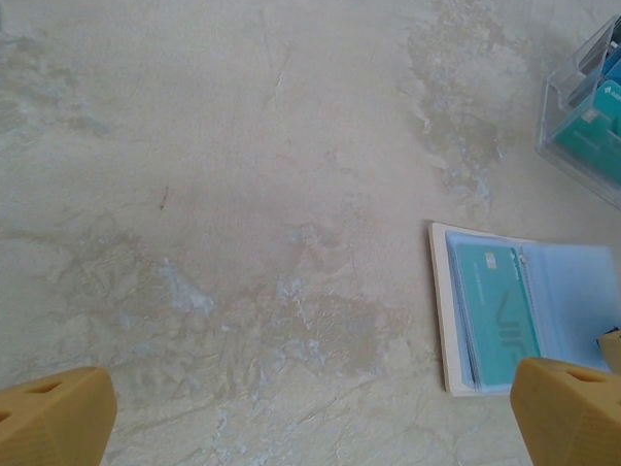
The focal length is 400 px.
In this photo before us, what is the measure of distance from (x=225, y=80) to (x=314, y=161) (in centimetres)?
7.4

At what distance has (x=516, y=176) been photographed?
32.0 cm

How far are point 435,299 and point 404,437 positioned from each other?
0.270 ft

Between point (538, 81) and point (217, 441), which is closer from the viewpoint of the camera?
point (217, 441)

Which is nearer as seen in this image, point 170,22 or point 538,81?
point 170,22

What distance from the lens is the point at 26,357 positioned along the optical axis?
163 millimetres

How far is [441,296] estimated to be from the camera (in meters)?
0.249

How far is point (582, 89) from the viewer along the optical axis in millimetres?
334

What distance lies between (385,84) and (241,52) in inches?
4.27

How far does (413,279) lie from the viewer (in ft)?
0.818

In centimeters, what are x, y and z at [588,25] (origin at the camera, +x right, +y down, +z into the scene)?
(31.7, -23.6, 45.7)

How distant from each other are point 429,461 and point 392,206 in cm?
14.8

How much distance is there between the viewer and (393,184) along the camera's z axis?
26.9 cm

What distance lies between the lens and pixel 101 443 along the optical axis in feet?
0.294

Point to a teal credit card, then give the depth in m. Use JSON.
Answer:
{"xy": [492, 312], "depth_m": 0.249}

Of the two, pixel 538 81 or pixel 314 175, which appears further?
pixel 538 81

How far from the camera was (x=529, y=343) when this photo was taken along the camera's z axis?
0.253m

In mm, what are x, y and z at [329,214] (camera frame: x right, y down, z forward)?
(11, -11, 242)
